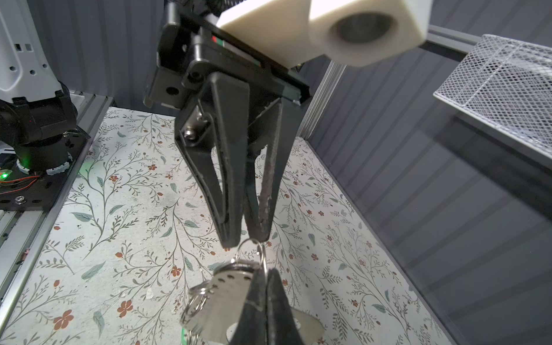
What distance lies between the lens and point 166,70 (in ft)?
0.338

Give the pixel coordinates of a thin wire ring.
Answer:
(249,241)

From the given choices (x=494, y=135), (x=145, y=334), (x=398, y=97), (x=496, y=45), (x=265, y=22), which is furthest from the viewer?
(x=398, y=97)

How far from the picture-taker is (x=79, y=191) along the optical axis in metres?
0.352

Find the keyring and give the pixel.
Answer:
[221, 288]

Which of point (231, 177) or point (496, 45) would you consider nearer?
point (231, 177)

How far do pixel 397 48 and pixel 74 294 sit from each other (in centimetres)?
41.5

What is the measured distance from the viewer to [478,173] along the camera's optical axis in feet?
1.444

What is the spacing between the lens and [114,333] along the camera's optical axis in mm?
248

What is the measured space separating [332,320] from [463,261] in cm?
32.9

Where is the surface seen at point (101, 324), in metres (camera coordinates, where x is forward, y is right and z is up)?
(0.248, -0.226, -0.184)

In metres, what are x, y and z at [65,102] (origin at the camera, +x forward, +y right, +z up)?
(0.306, -0.346, 0.108)

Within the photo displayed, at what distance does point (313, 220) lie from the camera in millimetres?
539

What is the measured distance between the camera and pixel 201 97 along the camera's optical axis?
10.2 centimetres

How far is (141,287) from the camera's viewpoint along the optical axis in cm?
29.1

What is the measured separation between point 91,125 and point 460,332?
0.978 metres

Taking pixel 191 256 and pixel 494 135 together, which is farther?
pixel 494 135

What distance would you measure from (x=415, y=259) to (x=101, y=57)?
1.001 m

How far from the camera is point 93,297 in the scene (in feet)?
0.862
